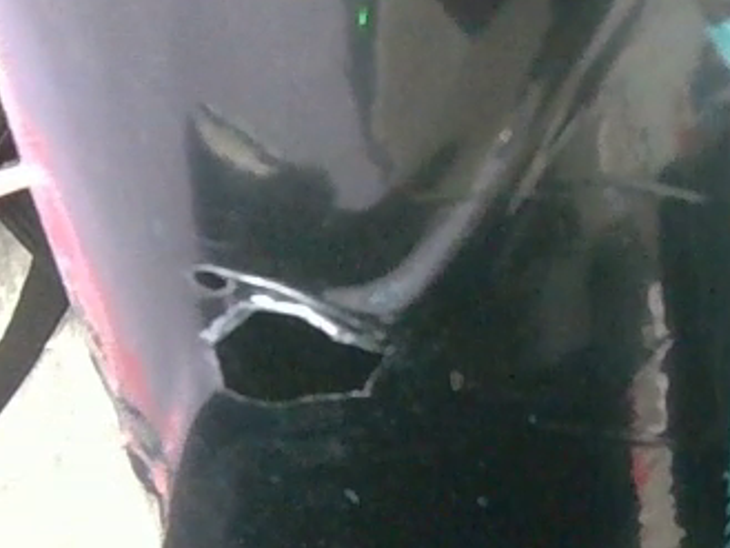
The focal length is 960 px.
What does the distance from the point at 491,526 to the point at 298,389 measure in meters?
0.016

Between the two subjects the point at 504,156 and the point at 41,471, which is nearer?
the point at 504,156

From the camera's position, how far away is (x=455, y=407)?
62mm

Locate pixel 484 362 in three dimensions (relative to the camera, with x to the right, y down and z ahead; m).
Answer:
(0.008, 0.006, 0.060)

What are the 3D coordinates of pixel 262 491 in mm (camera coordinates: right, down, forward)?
(-7, 15, 70)

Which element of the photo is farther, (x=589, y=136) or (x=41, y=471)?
(x=41, y=471)

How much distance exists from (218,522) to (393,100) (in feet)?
0.118

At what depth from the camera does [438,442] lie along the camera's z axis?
0.207 feet

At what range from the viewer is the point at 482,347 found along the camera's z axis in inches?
2.36

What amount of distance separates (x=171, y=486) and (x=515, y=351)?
32 millimetres

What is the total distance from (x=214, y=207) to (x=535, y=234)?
19 millimetres

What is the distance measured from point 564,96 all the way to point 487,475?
0.084 feet

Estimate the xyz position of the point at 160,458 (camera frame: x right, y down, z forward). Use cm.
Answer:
(-1.5, 1.4, 7.6)

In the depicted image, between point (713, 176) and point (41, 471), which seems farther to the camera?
point (41, 471)

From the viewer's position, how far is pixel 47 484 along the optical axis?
1.229 ft

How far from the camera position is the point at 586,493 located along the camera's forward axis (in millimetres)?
63

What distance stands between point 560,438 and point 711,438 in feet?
0.036

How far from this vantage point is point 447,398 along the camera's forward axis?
0.062 metres

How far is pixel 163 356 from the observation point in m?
0.070

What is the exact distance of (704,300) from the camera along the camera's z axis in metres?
0.059

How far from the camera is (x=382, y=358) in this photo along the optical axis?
6.2cm
